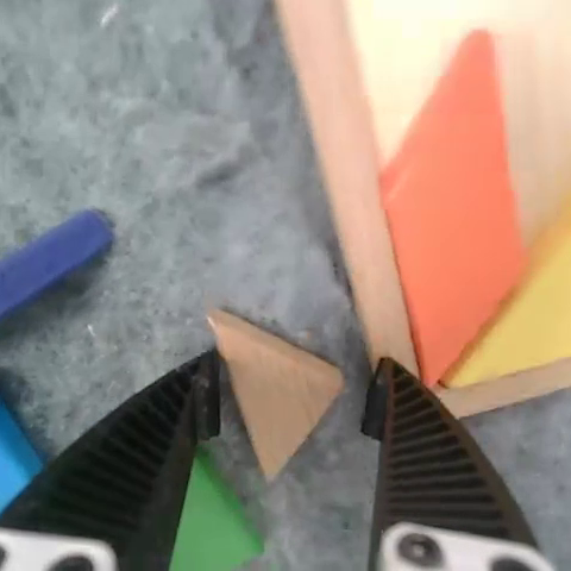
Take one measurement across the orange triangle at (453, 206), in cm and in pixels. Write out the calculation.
Physical span ≈ 2.7 cm
Endpoints: (387, 216), (514, 197)
Apparent span = √((514 − 387)² + (216 − 197)²) = 128 px
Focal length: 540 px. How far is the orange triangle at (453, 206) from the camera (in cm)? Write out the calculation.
Distance from the camera = focal length × physical span ÷ apparent span = 540 × 2.7 ÷ 128 = 11.4 cm
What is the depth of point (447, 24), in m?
0.10
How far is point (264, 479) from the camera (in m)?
0.14
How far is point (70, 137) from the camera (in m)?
0.11
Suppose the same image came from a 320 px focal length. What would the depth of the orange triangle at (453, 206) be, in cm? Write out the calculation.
Distance from the camera = focal length × physical span ÷ apparent span = 320 × 2.7 ÷ 128 = 6.8 cm
